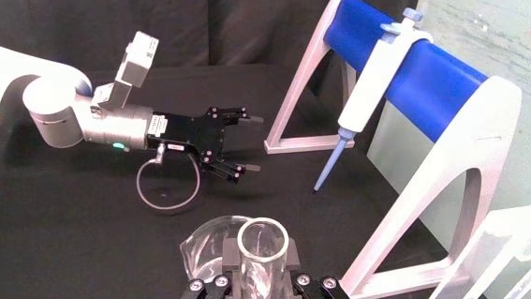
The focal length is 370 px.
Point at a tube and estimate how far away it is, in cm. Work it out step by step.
Location: (263, 239)
Opposite edges: (241, 271), (284, 271)
Size in the image = 284 - 241 = 43 px
Physical size ≈ 1.6 cm
Depth = focal length × physical size / size in the image = 370 × 1.6 / 43 = 13.8 cm
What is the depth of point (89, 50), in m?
0.843
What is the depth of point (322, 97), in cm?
105.6
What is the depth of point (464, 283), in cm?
33.7
